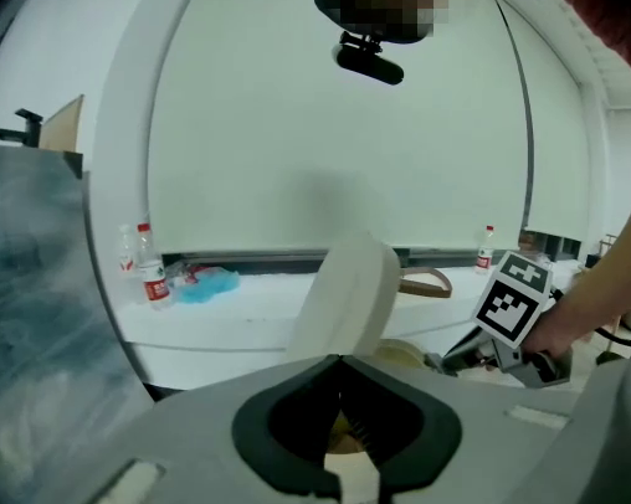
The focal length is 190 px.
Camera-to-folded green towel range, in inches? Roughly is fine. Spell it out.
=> Not found.
